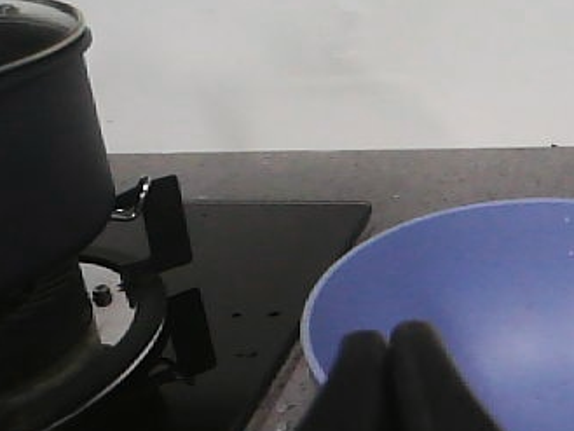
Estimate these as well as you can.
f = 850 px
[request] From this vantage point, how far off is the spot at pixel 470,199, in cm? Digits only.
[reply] 51
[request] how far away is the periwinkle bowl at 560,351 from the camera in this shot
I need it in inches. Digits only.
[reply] 13
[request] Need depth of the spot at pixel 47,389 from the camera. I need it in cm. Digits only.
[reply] 38
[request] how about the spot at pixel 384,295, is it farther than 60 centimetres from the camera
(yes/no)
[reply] No
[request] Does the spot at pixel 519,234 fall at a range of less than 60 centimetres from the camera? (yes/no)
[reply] Yes
